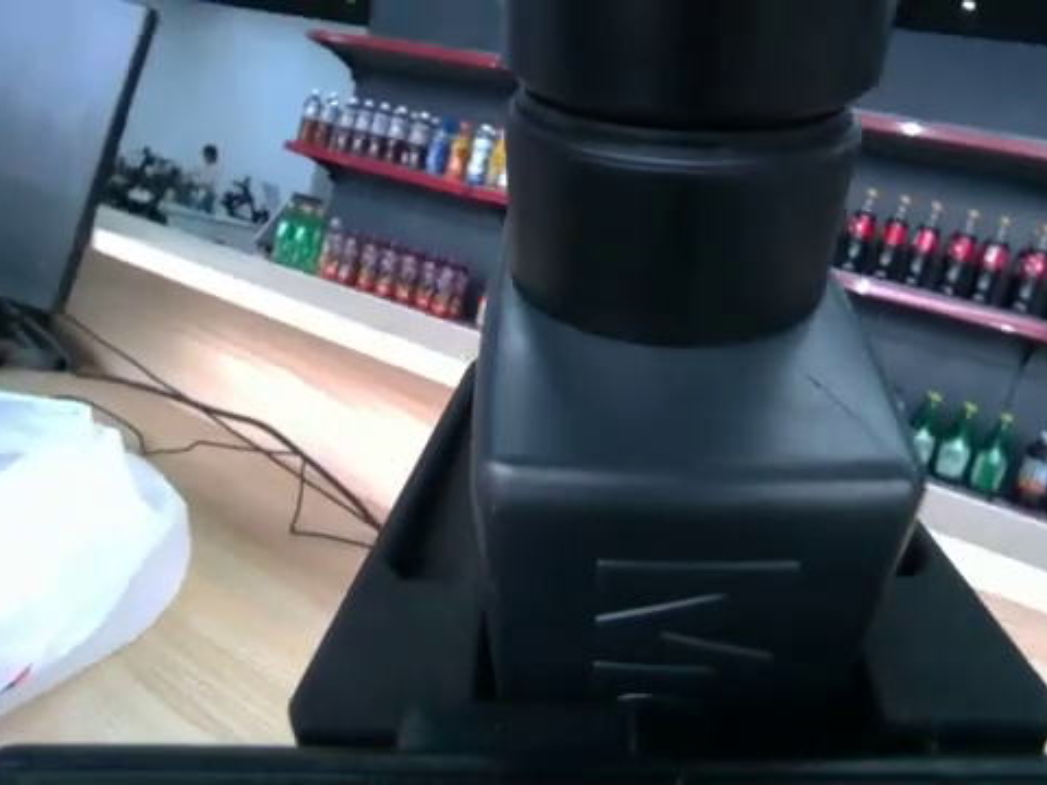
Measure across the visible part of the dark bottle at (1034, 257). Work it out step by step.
Actual size ≈ 20.1 cm
Edges: (1021, 312), (1043, 226)
Size in pixels = √((1043 - 1021)² + (312 - 226)²) = 89 px
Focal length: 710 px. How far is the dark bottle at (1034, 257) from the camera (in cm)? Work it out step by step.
Depth = focal length × actual size / size in pixels = 710 × 20.1 / 89 = 160.3 cm
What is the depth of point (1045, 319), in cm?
153.9
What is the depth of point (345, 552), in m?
0.531
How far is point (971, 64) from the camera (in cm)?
170.3
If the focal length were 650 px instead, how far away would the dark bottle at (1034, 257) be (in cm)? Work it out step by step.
Depth = focal length × actual size / size in pixels = 650 × 20.1 / 89 = 146.8 cm
